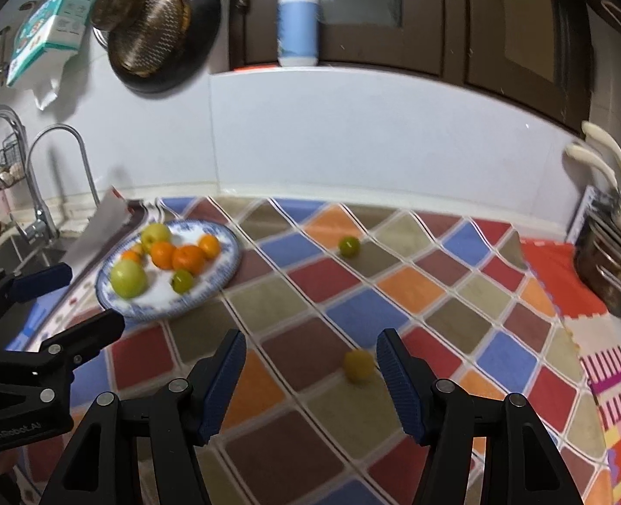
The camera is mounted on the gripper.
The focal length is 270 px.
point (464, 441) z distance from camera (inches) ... 1.8
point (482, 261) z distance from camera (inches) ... 13.9
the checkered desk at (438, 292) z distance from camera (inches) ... 11.9
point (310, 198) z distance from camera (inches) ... 16.2
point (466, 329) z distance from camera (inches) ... 9.9
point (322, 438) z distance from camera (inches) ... 6.6
